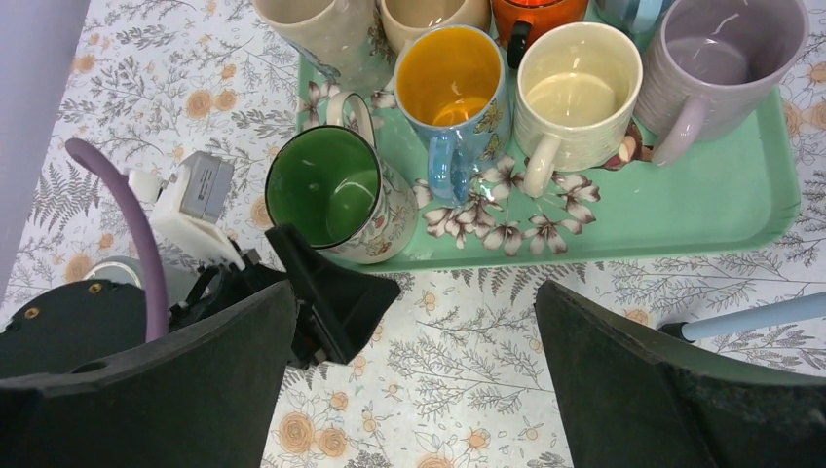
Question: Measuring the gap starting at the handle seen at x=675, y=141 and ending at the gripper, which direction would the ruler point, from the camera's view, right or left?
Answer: left

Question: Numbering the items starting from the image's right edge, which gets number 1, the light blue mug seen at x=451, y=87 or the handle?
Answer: the handle

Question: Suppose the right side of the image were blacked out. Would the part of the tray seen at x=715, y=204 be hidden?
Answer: yes

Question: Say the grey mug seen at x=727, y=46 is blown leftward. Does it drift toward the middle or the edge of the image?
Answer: the middle

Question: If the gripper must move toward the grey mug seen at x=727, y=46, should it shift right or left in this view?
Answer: right

